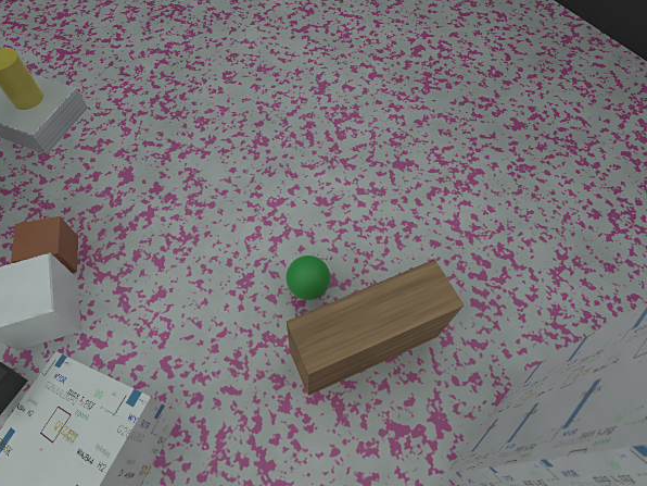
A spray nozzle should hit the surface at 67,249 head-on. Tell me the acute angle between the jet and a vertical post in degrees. 90 deg.
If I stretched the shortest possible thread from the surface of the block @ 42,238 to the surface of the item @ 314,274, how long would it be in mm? 157 mm.
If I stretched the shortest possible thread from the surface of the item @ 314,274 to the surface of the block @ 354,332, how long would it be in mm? 22 mm.
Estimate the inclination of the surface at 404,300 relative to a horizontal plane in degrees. 0 deg.
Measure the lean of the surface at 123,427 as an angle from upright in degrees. 57 deg.
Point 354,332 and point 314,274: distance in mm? 62 mm.
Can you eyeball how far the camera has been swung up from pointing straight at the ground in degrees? 28 deg.
